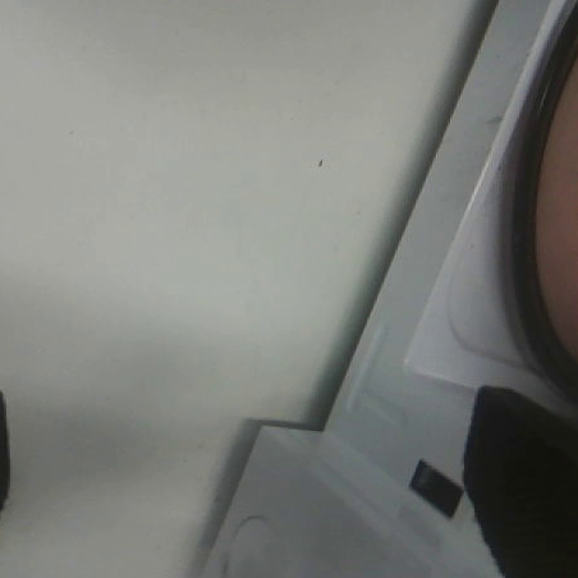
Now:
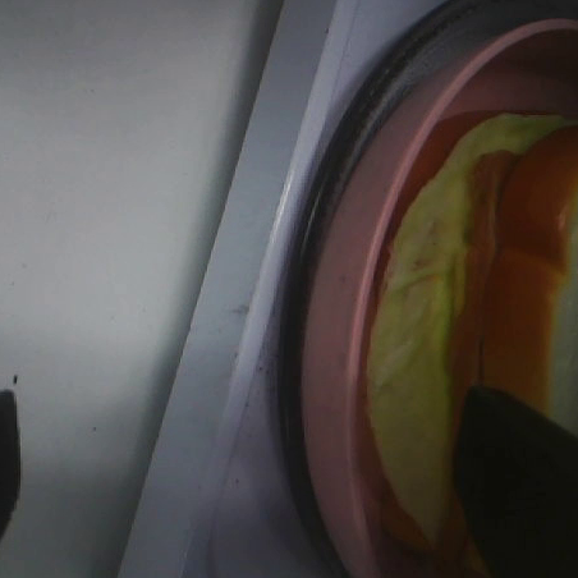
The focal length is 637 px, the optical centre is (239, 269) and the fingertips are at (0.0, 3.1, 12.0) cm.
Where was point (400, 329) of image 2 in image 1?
out of view
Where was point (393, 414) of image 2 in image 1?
out of view
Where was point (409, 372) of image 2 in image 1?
out of view
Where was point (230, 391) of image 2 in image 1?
[480, 179]
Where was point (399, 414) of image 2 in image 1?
out of view
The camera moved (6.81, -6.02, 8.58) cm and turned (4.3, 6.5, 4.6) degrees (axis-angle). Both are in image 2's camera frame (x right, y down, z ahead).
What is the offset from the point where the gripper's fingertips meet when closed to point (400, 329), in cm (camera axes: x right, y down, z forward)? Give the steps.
Match in image 1: out of view, so can't triangulate
Depth ≈ 18.9 cm
Right of the camera = (x - centre x) * depth / focal length = (400 - 239) * 18.9 / 637 = 4.8 cm
Down from the camera = (y - centre y) * depth / focal length = (329 - 269) * 18.9 / 637 = 1.8 cm
Offset = (right, down, depth) - fingertips = (4.8, 1.8, 18.9) - (0.0, 3.1, 12.0) = (4.8, -1.3, 6.9) cm
Between the fingers? no
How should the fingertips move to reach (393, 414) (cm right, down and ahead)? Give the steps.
Match in image 1: out of view, so can't triangulate
Depth ≈ 19.1 cm
Right of the camera = (x - centre x) * depth / focal length = (393 - 239) * 19.1 / 637 = 4.6 cm
Down from the camera = (y - centre y) * depth / focal length = (414 - 269) * 19.1 / 637 = 4.3 cm
Offset = (right, down, depth) - fingertips = (4.6, 4.3, 19.1) - (0.0, 3.1, 12.0) = (4.6, 1.2, 7.1) cm
Between the fingers? no
